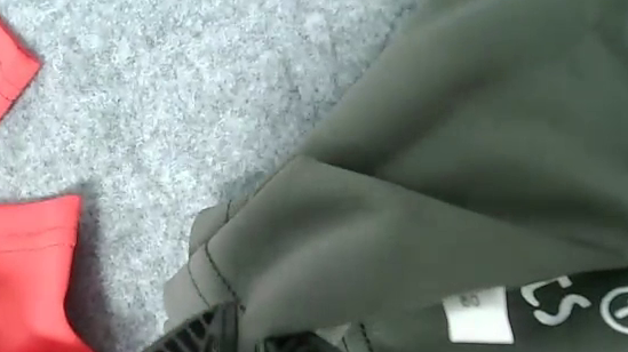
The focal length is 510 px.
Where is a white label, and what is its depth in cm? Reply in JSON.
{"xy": [487, 329], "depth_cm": 14.0}
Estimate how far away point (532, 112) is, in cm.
13.8
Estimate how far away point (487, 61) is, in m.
0.135
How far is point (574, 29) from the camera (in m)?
0.135
